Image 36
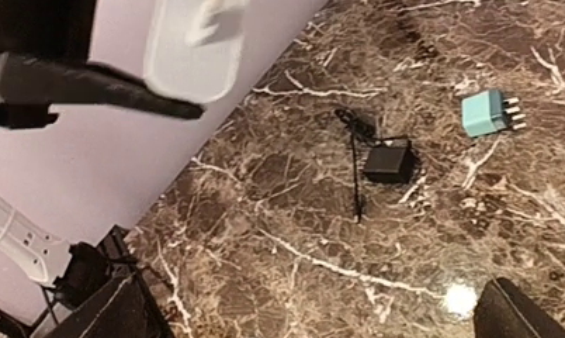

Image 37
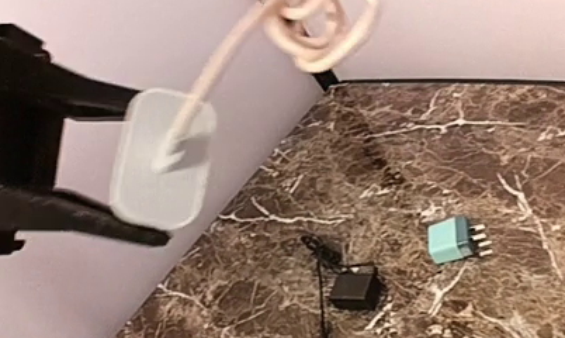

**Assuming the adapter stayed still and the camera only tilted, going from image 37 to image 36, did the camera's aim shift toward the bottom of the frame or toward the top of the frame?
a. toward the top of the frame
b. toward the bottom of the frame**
b

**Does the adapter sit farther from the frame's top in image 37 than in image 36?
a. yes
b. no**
a

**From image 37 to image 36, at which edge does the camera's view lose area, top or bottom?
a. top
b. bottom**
a

